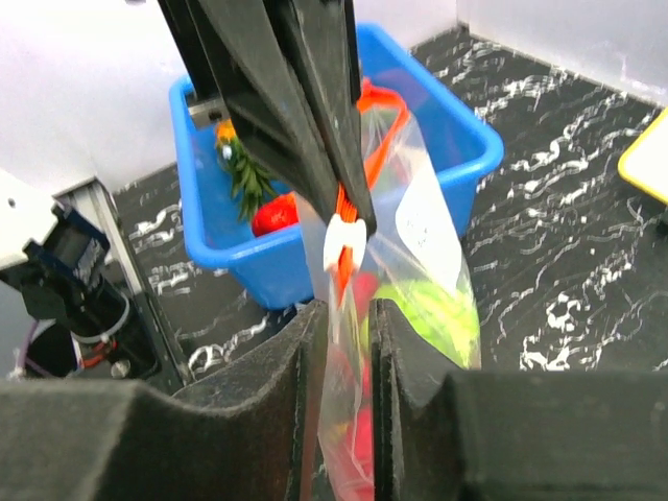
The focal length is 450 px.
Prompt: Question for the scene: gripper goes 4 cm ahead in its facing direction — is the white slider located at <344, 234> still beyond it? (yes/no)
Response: No

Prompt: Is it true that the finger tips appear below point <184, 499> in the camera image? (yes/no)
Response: No

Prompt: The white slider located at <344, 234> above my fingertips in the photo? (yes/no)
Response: Yes

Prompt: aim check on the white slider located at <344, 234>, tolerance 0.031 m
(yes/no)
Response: Yes

